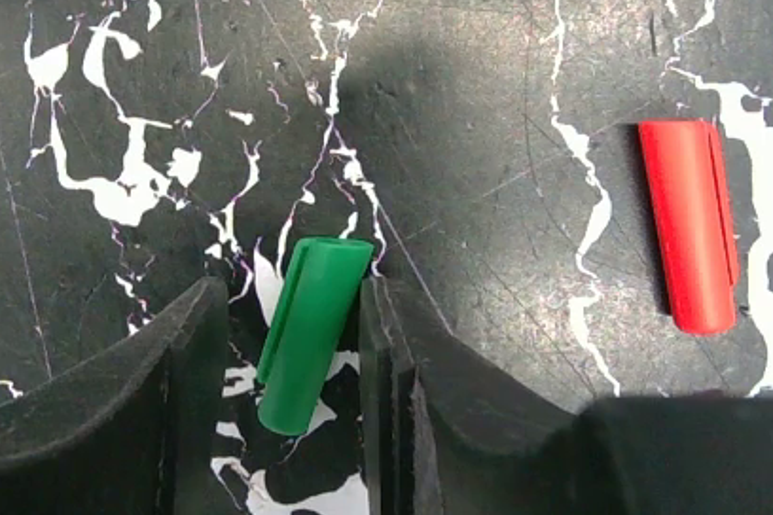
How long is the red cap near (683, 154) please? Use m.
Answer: 0.041
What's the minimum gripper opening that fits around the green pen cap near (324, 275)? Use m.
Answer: 0.013
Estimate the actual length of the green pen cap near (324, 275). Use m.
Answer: 0.041
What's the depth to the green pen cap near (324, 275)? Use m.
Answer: 0.145
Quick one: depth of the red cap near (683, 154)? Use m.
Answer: 0.135
